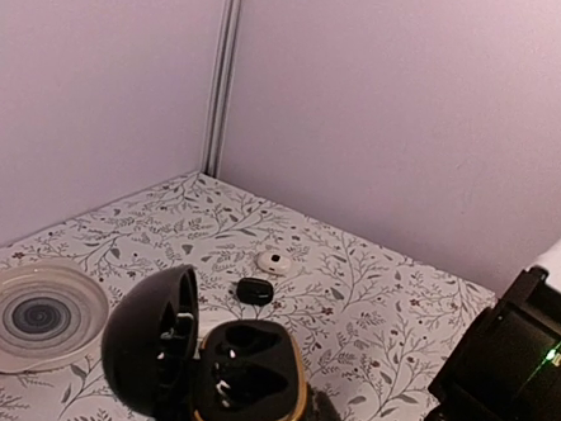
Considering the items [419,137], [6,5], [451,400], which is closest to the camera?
[451,400]

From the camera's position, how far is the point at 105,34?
0.620 metres

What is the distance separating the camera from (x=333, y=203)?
35.87 inches

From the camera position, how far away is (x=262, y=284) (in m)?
0.614

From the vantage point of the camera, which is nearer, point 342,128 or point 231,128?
point 342,128

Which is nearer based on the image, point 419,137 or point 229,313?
point 229,313

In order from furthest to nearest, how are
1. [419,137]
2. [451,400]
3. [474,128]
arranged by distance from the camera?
[419,137] → [474,128] → [451,400]

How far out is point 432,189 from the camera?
80.4 cm

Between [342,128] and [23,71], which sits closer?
[23,71]

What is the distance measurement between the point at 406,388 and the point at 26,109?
25.49 inches

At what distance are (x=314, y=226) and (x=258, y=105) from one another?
29.4 cm

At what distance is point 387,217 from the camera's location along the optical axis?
2.833 ft

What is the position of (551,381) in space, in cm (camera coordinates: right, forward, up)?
(13.4, 17.4, -8.4)

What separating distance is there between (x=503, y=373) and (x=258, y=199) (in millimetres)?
758

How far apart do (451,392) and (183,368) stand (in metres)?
0.187

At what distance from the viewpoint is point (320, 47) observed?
82.0 centimetres

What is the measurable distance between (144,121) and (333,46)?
0.397m

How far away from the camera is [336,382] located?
1.626 ft

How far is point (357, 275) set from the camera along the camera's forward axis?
2.380 feet

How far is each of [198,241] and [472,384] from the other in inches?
22.73

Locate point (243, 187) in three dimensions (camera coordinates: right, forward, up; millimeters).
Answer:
(-88, 1015, 55)

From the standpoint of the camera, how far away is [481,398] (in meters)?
0.200

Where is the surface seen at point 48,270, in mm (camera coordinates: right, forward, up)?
(-320, 539, -87)
